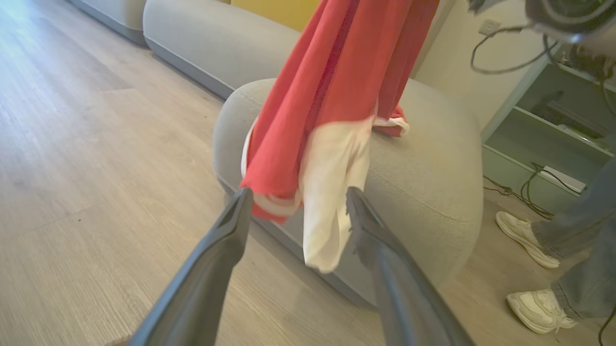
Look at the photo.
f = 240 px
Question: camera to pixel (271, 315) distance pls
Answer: 48.4 cm

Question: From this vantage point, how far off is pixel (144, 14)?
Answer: 130.7 cm

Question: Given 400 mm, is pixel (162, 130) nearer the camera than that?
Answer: nope

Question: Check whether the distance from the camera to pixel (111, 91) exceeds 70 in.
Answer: nope

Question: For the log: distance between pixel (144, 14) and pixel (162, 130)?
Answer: 94.0 cm

